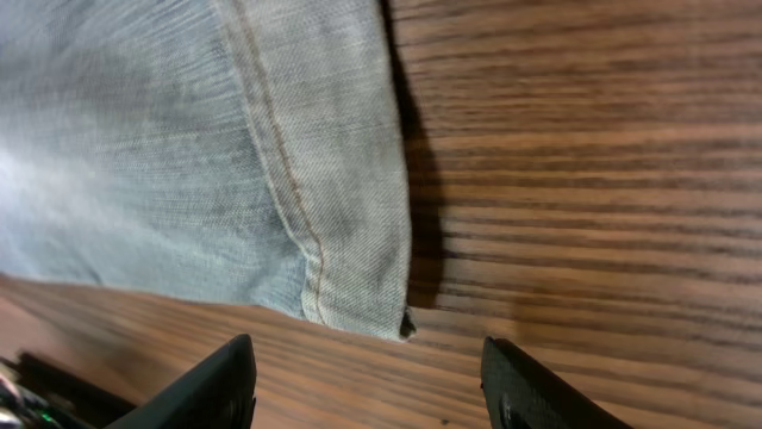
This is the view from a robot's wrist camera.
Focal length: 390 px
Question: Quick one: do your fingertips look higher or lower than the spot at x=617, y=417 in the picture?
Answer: higher

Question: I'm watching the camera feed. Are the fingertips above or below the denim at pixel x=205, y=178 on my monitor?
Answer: below

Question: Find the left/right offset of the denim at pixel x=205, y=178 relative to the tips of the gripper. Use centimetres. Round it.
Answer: left 5 cm

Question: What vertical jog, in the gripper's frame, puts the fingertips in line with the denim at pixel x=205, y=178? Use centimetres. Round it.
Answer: up 3 cm

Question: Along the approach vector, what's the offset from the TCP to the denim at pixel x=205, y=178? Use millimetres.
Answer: 33 mm

